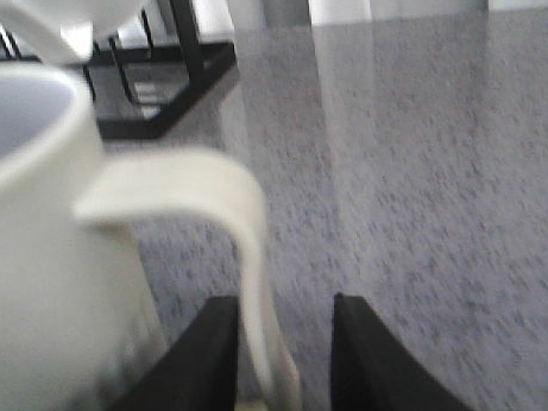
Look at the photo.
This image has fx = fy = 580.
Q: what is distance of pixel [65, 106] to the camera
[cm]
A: 11.3
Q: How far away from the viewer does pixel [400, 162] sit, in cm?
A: 25.7
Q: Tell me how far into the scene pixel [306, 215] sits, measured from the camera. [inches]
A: 9.1
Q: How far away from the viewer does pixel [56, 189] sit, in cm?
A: 9.2
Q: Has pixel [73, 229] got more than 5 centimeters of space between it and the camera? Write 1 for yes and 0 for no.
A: 1
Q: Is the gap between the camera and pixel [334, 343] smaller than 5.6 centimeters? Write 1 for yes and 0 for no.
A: 0
